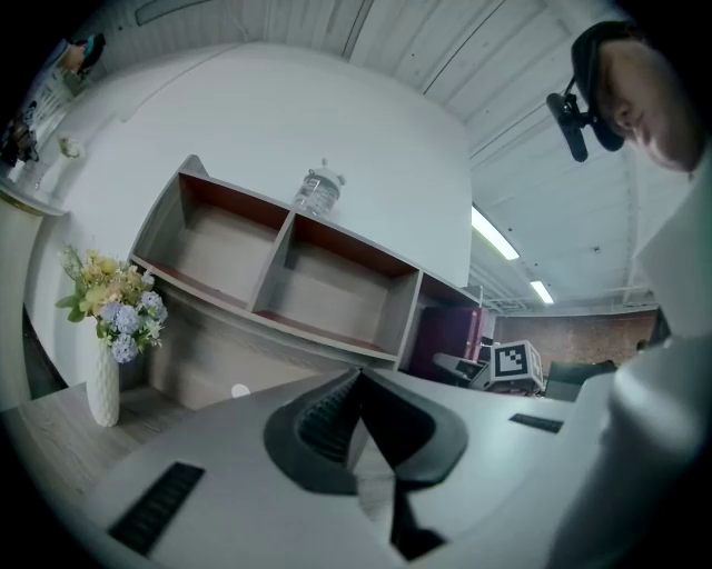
the spot at (418, 223) camera depth = 55.9 cm
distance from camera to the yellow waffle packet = not found
camera range to the plastic bottle = 33.7 cm
